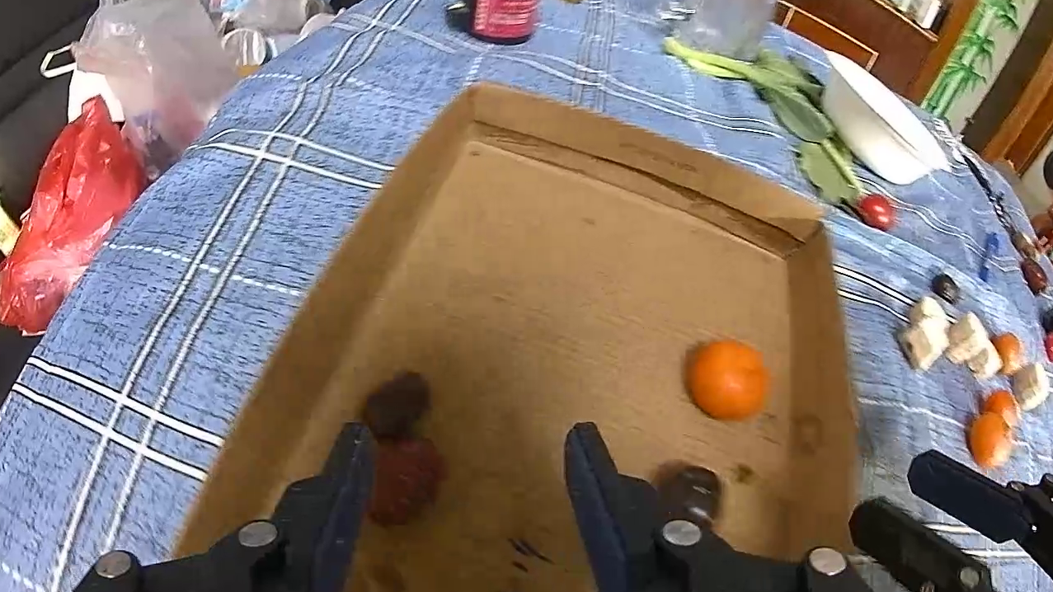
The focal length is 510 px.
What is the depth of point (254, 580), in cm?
6.3
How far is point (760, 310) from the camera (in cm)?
22.6
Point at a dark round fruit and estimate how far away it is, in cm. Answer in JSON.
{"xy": [392, 411], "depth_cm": 18.1}
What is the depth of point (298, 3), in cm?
74.7
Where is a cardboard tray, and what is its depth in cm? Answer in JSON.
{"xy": [547, 255], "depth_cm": 23.0}
